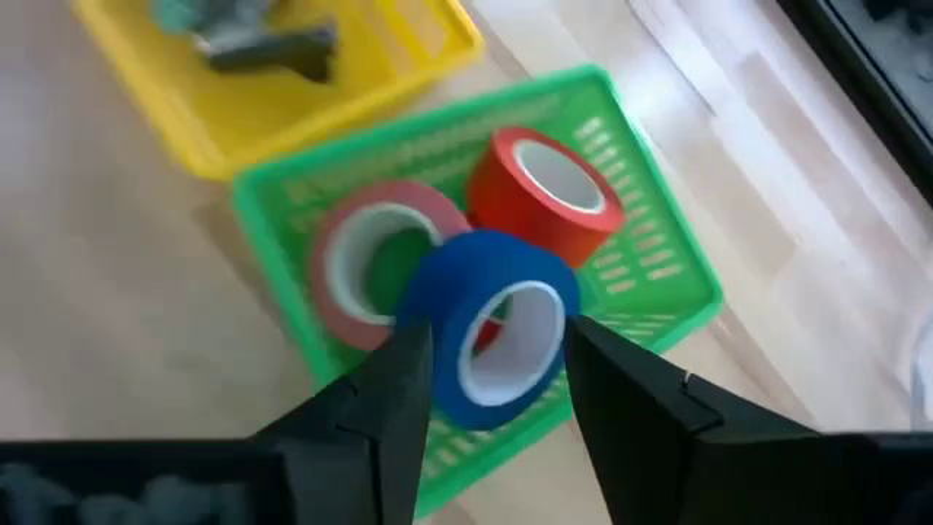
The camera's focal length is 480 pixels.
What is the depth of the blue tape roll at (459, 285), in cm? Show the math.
Real span ≈ 5.6 cm
Edges: (448, 420), (518, 238)
Span in pixels = √((518 − 448)² + (420 − 238)²) = 195 px
Depth = focal length × real span / span in pixels = 480 × 5.6 / 195 = 13.8 cm
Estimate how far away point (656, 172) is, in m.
0.19
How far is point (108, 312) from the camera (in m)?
0.17
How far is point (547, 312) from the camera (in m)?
0.15
